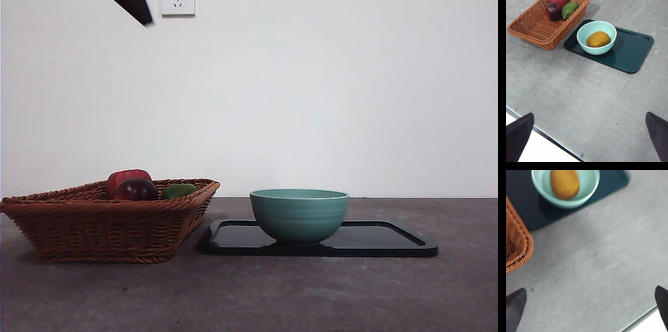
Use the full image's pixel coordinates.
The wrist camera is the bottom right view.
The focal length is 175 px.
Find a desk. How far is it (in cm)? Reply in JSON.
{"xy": [611, 265], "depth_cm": 35.7}
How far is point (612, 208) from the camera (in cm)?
38.6
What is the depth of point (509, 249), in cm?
31.9
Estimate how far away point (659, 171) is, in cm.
43.1
